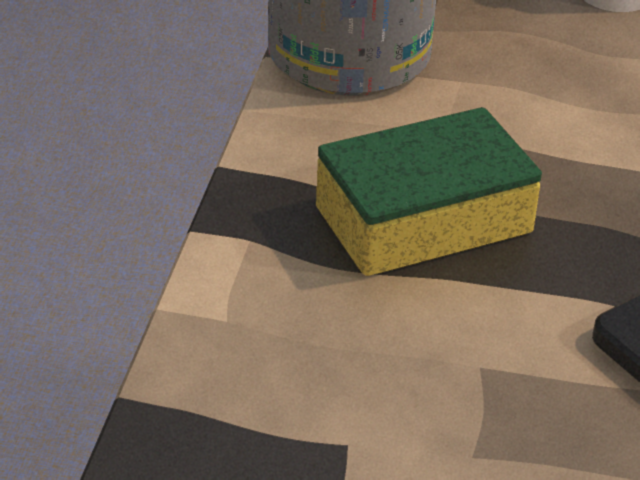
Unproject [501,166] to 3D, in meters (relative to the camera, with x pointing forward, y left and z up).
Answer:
(0.698, -0.083, 0.034)

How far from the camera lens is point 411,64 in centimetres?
80.0

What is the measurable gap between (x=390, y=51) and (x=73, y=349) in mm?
1007

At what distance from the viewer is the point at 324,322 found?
0.669 meters

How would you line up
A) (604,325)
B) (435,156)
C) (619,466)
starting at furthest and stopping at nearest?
(435,156), (604,325), (619,466)

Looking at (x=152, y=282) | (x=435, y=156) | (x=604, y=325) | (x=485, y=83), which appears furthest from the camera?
(x=152, y=282)

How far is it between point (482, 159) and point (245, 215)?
115 mm

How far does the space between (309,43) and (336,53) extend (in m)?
0.015

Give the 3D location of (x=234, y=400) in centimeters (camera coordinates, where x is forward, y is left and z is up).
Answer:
(63.1, 3.5, -6.6)

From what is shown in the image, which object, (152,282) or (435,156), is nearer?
(435,156)

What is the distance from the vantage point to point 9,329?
1.738 metres

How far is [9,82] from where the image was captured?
2119mm

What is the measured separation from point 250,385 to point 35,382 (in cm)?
107.9

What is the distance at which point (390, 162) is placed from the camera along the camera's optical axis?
698 millimetres

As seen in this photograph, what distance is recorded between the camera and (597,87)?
81.6cm

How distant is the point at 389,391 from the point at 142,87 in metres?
1.532

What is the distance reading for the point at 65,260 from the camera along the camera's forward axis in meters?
1.833

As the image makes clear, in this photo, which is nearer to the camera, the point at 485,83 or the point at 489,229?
the point at 489,229

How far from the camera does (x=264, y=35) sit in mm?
2230

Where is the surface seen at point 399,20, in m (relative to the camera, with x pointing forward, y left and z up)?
(0.775, -0.040, 0.111)

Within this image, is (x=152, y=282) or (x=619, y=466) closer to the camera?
(x=619, y=466)

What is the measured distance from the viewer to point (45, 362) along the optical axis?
169.9cm

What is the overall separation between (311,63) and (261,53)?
4.647 ft
